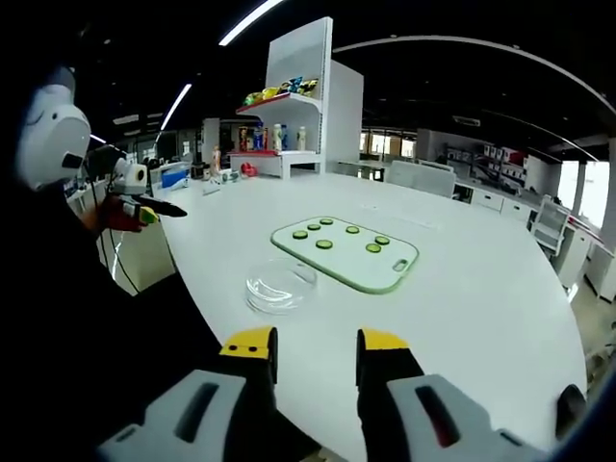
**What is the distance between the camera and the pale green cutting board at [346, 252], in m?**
I'd say 0.387 metres.

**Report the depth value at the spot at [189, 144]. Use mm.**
The spot at [189, 144] sits about 5289 millimetres away.

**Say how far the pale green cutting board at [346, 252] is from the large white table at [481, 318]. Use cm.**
The distance is about 27.5 centimetres.

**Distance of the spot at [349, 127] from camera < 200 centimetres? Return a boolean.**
False

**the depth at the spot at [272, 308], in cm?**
The depth is 25.1 centimetres.

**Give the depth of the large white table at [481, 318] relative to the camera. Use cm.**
Roughly 21.2 centimetres from the viewpoint.

